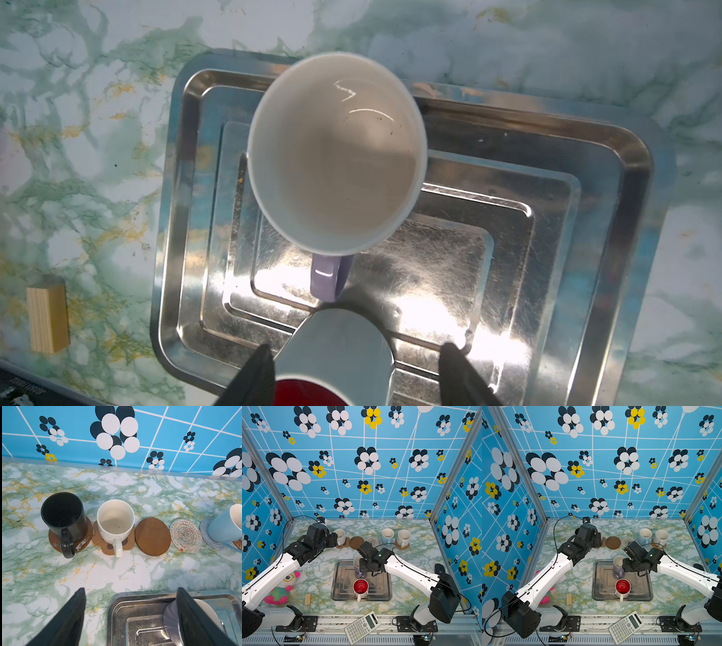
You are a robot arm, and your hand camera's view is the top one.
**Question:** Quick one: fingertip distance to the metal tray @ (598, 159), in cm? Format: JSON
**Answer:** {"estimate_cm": 20.0}

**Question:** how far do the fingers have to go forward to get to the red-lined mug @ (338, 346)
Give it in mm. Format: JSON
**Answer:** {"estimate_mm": 60}

